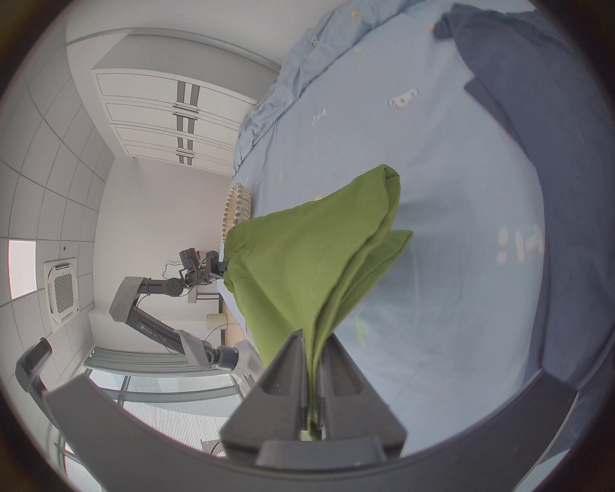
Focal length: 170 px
Q: Taking 680 centimeters as the threshold, is the point at (194,235) beyond it from the camera?
Options: No | Yes
A: No
Q: What margin of depth does the point at (392,135) have over the point at (430,359)?
Options: 30.8 centimeters | 14.3 centimeters | 66.1 centimeters | 6.7 centimeters
A: 6.7 centimeters
Q: Estimate the camera's range to the point at (451,226).
Options: 22.9 centimeters | 13.5 centimeters
A: 13.5 centimeters
Q: Which is closer to the camera if you compare the point at (420,281) and the point at (218,305)?
Options: the point at (218,305) | the point at (420,281)
A: the point at (420,281)
Q: Straight-line distance, the point at (420,281) to the point at (194,235)?
Options: 381.1 centimeters | 193.4 centimeters
A: 381.1 centimeters
Q: What's the camera depth reading for the point at (440,367)?
Options: 102.6 centimeters | 24.3 centimeters | 11.9 centimeters | 50.0 centimeters
A: 11.9 centimeters
